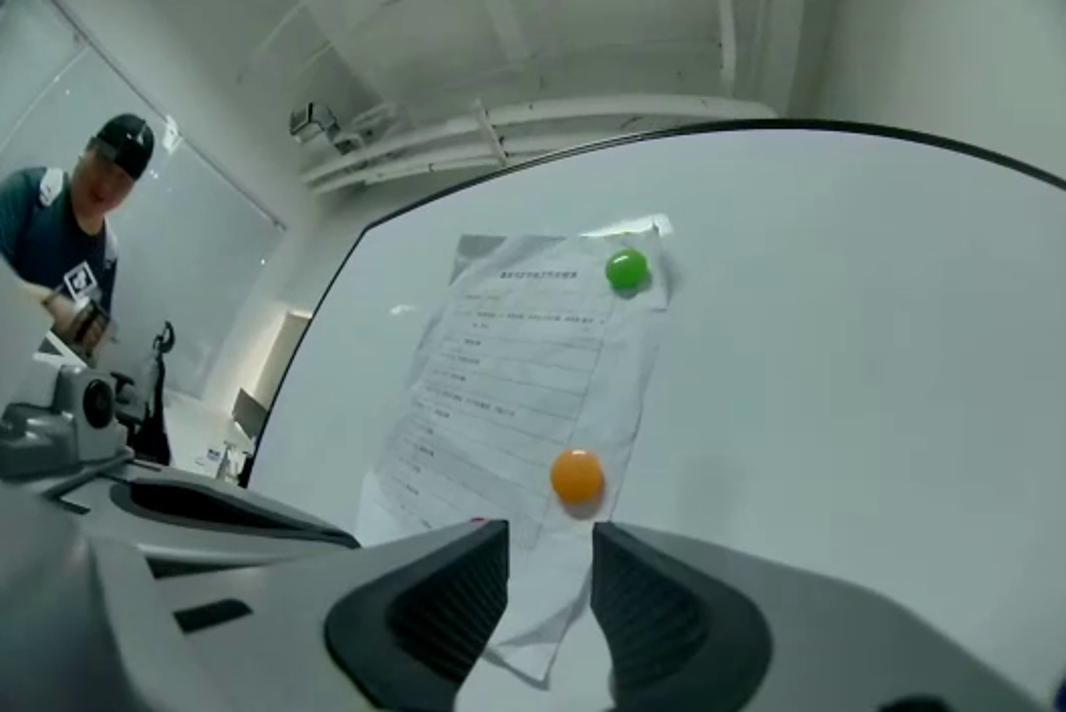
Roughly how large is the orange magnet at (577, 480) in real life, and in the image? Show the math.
Physical size ≈ 3.0 cm
Edges: (577, 450), (577, 505)
Size in the image = 505 - 450 = 55 px
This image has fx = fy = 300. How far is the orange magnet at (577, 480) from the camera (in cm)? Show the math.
Depth = focal length · physical size / size in the image = 300 · 3.0 / 55 = 16.4 cm
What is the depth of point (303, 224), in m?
2.047
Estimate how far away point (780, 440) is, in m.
0.125
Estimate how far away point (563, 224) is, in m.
0.259
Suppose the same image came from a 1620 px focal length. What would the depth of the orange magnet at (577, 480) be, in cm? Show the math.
Depth = focal length · physical size / size in the image = 1620 · 3.0 / 55 = 88.4 cm
